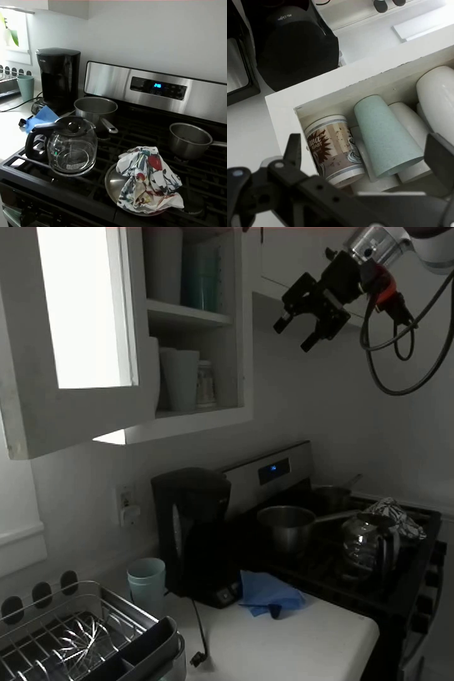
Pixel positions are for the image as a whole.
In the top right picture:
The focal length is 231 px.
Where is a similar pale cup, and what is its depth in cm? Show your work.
Position in the image: (384, 135)
Endpoints: (363, 141), (404, 127)
Apparent size = √((404 − 363)² + (141 − 127)²) = 43 px
Physical size ≈ 7.0 cm
Distance from the camera = focal length × physical size ÷ apparent size = 231 × 7.0 ÷ 43 = 37.6 cm
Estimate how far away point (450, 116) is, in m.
0.369
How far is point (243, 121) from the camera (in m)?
0.697
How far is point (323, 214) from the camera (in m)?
0.081
